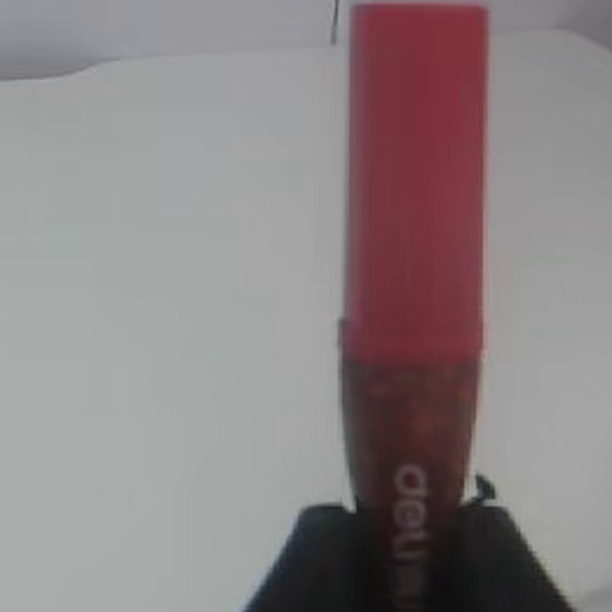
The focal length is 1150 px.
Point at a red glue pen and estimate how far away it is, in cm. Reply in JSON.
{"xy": [411, 331], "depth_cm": 10.3}
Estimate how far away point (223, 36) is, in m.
0.833
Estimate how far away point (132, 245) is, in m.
0.590
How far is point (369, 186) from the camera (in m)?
0.102
